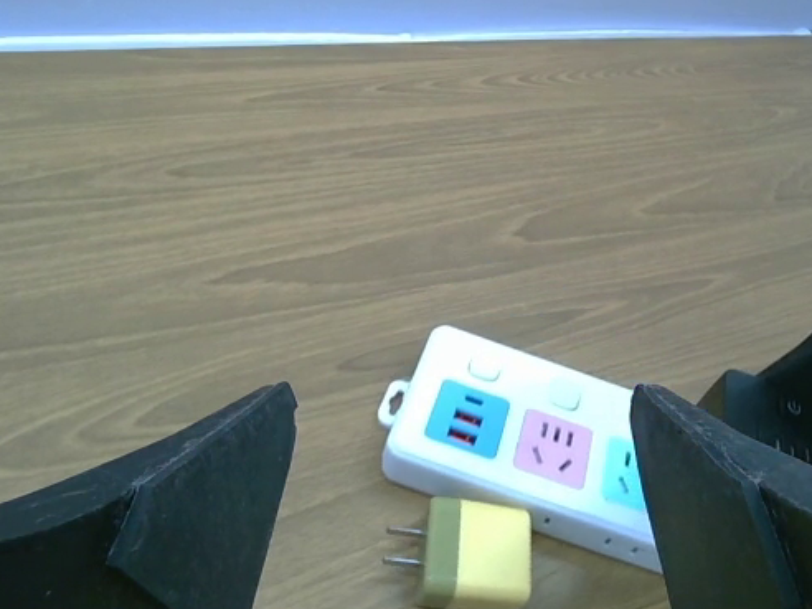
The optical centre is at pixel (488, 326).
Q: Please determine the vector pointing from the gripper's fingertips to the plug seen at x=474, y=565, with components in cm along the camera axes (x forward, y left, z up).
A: (11.0, 0.0, -8.0)
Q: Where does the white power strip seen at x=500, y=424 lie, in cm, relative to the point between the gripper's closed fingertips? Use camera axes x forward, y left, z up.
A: (14.7, -1.2, -2.9)
